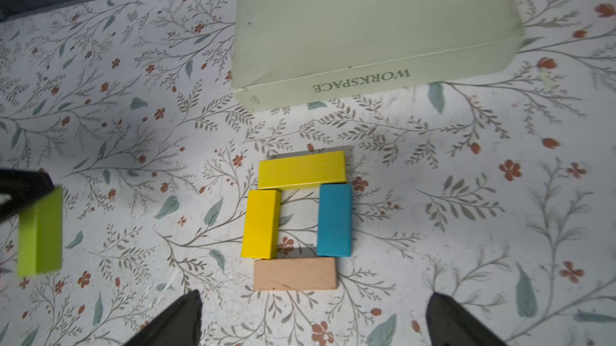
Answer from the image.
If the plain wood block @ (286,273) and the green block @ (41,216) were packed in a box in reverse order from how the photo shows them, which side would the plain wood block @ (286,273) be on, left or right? left
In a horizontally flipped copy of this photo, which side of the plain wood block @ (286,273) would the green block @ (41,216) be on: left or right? right
